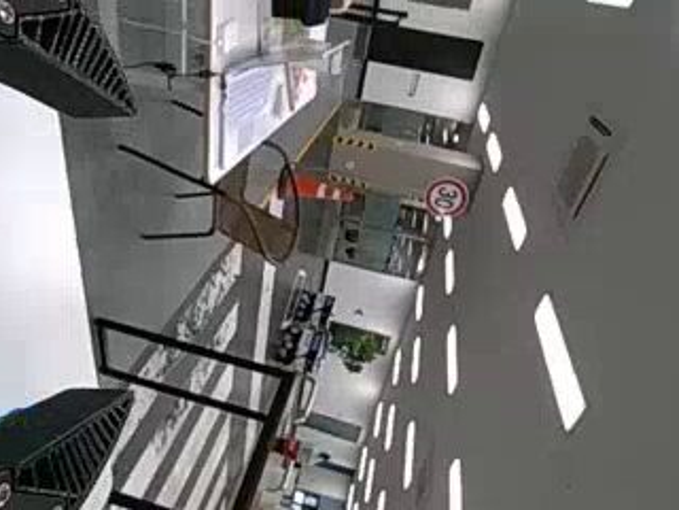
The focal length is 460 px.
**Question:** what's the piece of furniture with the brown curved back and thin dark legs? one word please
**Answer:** chair

**Question:** In this photo, does the surface at (537,383) lie less than 6 meters from the point the shot was taken from?
**Answer:** Yes

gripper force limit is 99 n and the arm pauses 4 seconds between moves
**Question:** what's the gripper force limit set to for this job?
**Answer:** the gripper force limit is 99 n.

**Question:** Quick sanity check: the spot at (359,347) more than 20 meters out from the camera?
**Answer:** No

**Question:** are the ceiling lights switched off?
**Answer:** no, they're lit up

**Question:** Along the viewing direction, how far away is the surface at (561,94)?
**Answer:** Approx. 5.11 meters

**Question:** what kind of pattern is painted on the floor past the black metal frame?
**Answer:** white stripes, like a crosswalk

